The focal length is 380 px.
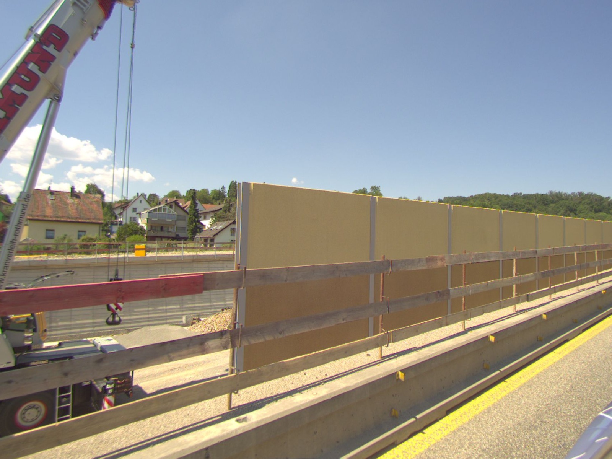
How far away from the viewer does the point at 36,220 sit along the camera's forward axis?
51.8 meters

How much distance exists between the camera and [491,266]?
18271 mm

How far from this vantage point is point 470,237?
55.8 feet

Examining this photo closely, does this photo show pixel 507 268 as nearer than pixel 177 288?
Yes

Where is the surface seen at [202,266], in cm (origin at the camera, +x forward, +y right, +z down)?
(3158, -859, 291)

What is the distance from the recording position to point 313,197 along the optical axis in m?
11.1

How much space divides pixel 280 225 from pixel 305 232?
34.7 inches

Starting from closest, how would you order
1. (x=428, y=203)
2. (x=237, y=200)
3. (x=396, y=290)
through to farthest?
(x=237, y=200), (x=396, y=290), (x=428, y=203)

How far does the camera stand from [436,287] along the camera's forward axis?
15.1 m

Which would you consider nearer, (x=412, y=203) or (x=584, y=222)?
(x=412, y=203)

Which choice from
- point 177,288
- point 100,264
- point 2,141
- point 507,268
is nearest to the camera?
point 2,141

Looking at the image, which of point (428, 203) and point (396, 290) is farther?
point (428, 203)

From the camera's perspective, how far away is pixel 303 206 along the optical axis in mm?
10857

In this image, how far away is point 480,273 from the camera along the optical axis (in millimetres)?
17497

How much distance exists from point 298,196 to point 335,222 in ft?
5.29

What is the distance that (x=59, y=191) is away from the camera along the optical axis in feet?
186

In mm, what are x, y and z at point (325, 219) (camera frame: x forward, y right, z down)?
(11400, 590, -300)

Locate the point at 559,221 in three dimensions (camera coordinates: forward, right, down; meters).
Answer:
(24.55, 16.39, -0.51)

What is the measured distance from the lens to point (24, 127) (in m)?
11.1

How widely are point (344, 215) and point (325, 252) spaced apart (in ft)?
4.46

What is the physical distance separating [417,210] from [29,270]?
2407 centimetres

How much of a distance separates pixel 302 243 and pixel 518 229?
14.9 metres

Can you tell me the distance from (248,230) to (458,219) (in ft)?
34.3
